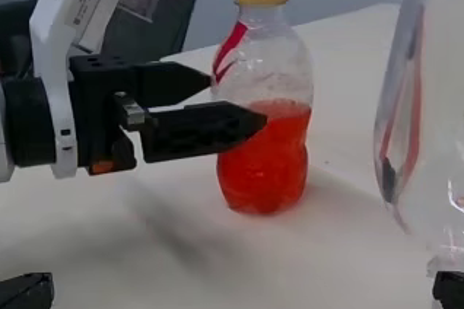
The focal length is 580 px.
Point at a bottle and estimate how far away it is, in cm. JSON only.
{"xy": [261, 67], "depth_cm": 35.2}
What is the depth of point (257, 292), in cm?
34.1
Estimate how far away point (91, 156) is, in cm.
32.9
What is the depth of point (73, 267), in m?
0.378
